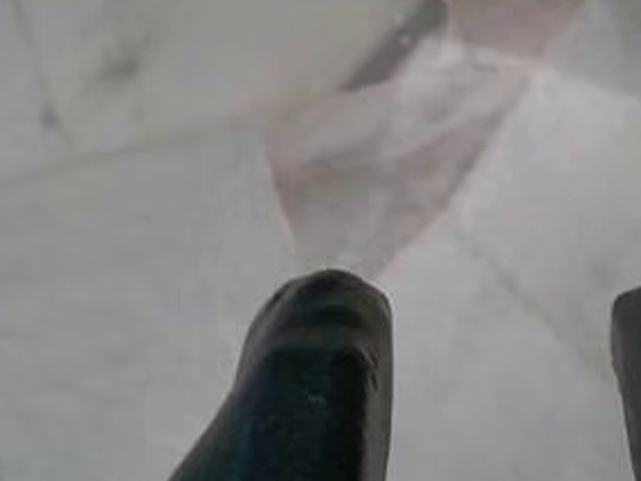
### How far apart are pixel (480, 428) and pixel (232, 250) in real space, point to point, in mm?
Best guess: 222 millimeters.

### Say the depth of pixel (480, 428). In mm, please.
Close to 624 millimeters.

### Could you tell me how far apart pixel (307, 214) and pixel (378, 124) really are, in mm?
roughly 84 millimeters

